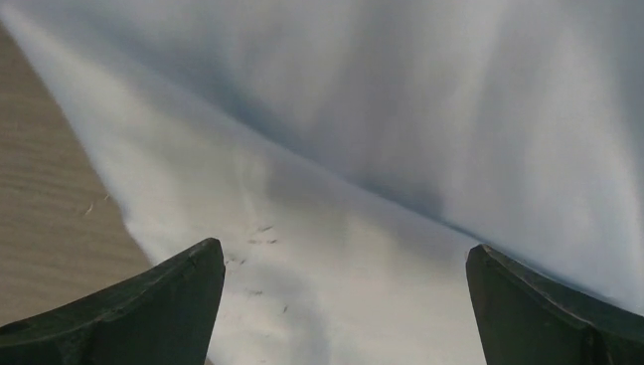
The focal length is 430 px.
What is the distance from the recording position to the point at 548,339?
8.5 centimetres

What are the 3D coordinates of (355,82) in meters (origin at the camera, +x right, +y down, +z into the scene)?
(0.013, -0.038, 0.164)

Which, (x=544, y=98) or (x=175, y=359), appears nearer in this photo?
(x=175, y=359)

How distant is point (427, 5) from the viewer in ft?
0.50

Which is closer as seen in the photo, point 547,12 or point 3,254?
point 547,12

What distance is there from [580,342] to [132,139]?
155 millimetres

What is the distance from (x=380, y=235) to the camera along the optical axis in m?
0.19

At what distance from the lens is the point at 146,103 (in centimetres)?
16.1

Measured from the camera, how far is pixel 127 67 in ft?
0.53

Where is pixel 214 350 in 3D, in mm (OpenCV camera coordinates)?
(-55, 86, 220)

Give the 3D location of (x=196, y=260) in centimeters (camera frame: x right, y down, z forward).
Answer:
(-3.6, 2.3, 12.7)

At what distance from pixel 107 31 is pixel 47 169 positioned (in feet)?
0.23

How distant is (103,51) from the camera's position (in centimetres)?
16.2

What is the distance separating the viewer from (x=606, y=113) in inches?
6.71

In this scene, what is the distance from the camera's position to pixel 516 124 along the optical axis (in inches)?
6.74

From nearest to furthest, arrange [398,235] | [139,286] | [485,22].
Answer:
[139,286] → [485,22] → [398,235]

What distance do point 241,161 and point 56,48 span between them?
7.7 centimetres

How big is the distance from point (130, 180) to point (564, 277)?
0.659 ft

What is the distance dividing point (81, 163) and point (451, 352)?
198mm

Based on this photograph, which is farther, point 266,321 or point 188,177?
point 266,321

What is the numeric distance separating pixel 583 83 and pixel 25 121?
0.23 metres

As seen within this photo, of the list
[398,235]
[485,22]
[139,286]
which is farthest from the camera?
[398,235]

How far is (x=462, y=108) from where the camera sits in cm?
16.6
